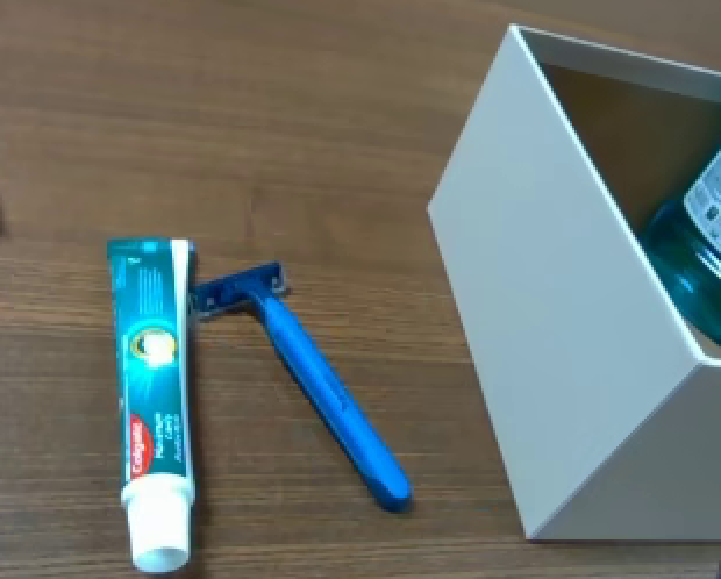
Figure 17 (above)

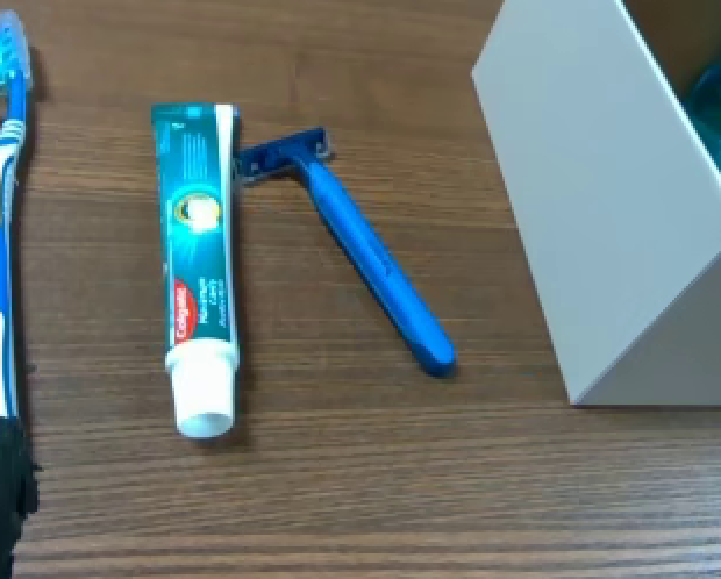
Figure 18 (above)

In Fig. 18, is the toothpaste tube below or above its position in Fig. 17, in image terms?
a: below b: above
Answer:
b
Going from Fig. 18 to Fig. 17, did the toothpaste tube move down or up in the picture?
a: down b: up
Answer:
a
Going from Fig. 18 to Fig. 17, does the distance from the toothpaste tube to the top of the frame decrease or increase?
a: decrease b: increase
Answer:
b
